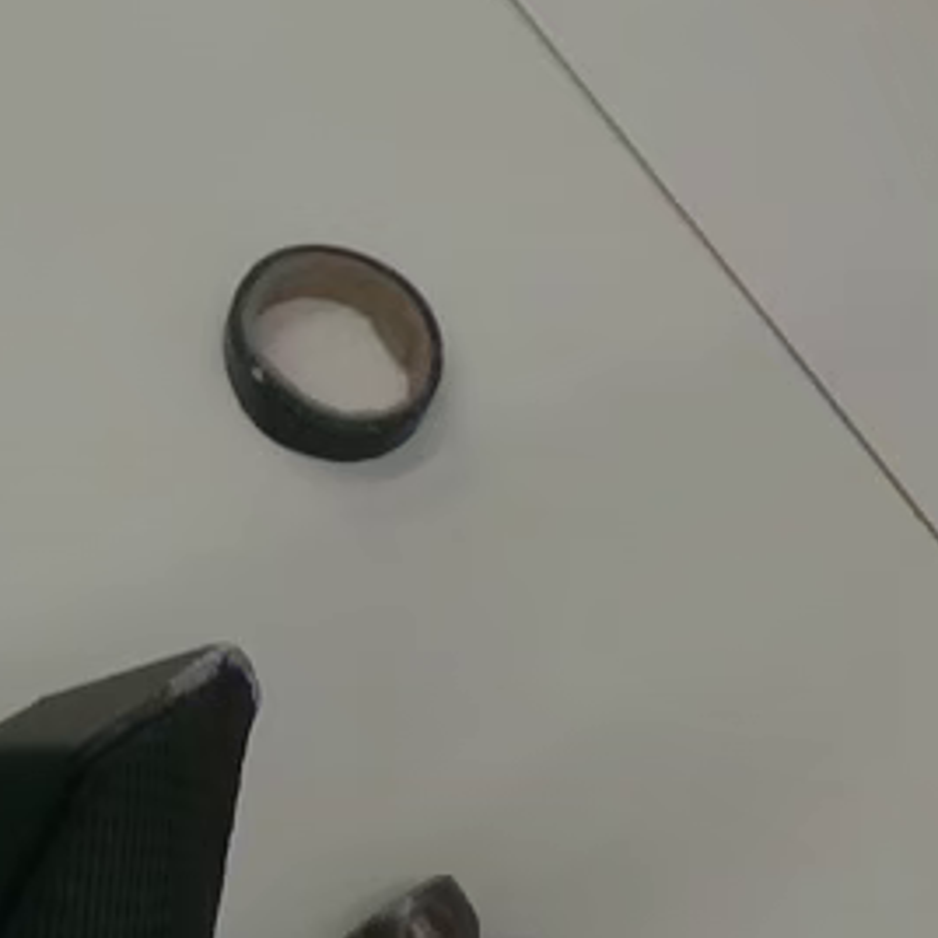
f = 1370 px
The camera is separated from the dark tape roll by 266 mm.
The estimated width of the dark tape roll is 40 mm.
